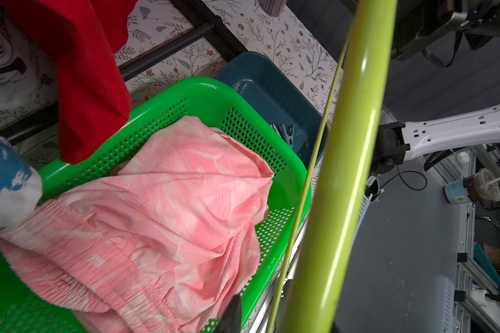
to get to the thick green bar @ (x=345, y=174), which way does the gripper go and how far on each axis
(Unit: cm)
Answer:
right 1.9cm, up 6.3cm, back 0.9cm
